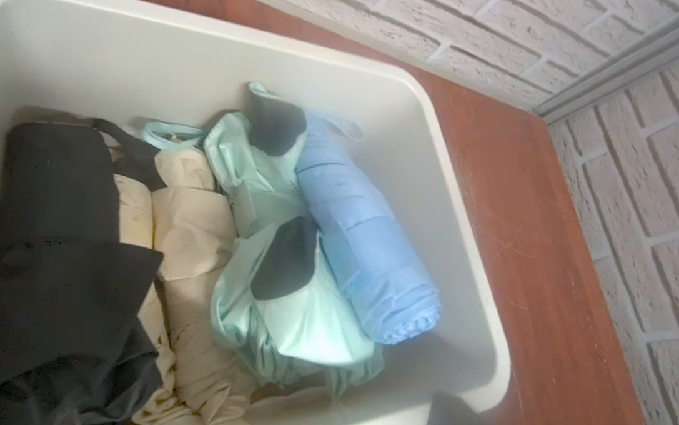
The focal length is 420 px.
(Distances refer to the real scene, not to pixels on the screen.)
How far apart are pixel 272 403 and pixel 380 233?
11.7 cm

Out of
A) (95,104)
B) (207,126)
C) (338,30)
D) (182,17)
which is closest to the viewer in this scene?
(182,17)

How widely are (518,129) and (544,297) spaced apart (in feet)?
0.826

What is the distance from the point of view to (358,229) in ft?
0.839

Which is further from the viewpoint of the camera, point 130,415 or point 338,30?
point 338,30

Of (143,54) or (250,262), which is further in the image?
(250,262)

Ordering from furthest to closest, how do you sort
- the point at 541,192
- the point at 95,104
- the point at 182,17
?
the point at 541,192, the point at 95,104, the point at 182,17

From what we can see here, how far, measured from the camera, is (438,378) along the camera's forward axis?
11.23 inches

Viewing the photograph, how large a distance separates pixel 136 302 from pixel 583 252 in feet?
2.233

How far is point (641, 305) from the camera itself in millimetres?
721

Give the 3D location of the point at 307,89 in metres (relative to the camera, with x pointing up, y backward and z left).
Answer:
(0.081, -0.292, 0.025)

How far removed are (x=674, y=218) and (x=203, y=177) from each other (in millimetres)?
697

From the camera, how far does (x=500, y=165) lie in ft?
2.108

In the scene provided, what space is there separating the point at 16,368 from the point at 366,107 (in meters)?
0.267

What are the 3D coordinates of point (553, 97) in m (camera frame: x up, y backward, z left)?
(0.199, -0.825, -0.374)

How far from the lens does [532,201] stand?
2.163ft

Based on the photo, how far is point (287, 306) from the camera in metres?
0.224

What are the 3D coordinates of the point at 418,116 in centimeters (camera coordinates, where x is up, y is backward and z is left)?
(6.8, -32.5, -5.6)

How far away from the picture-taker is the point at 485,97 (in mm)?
687

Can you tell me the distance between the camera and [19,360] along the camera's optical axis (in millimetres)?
138

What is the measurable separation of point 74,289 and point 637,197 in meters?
0.802

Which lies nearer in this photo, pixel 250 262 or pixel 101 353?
pixel 101 353

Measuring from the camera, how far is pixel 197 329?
0.266 m
